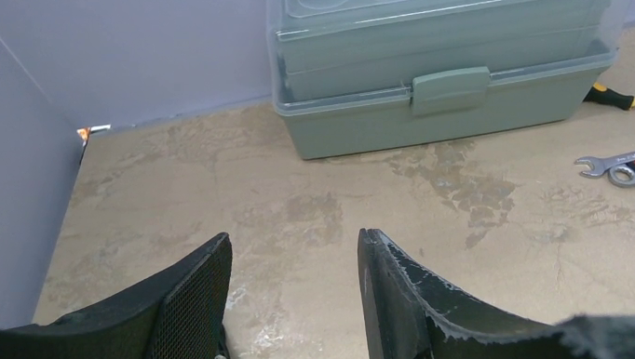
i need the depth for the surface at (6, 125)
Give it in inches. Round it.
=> 22
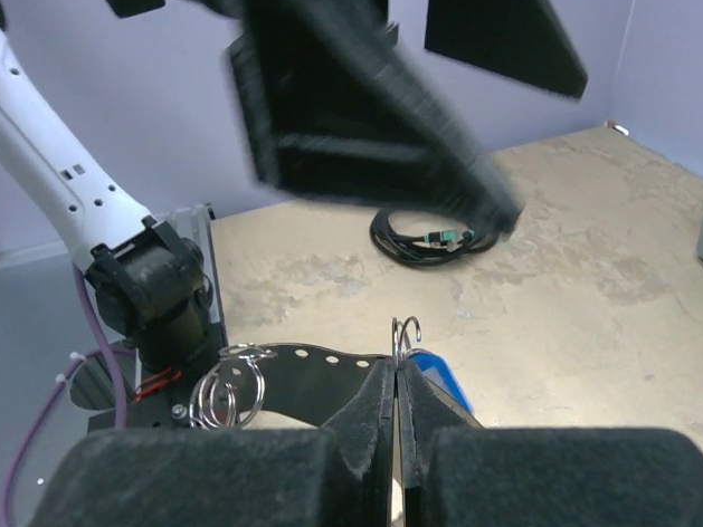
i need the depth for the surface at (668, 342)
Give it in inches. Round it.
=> 18
